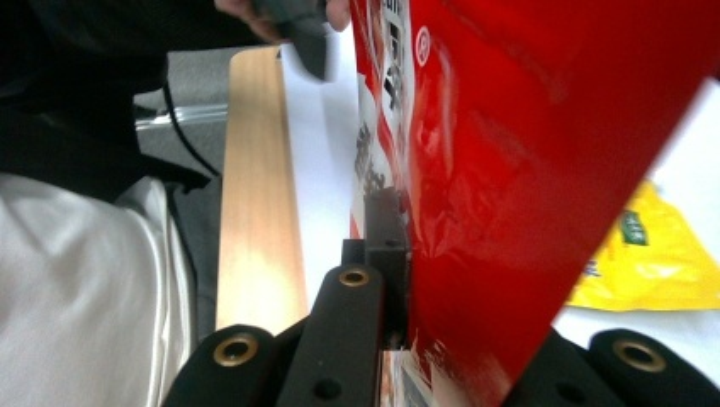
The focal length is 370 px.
[INFO] the spot at (x=243, y=70) distance from viewpoint (centimetres): 49.4
[INFO] red packet in frame: Yes
[INFO] depth to the spot at (x=109, y=216) (centimetres): 32.2
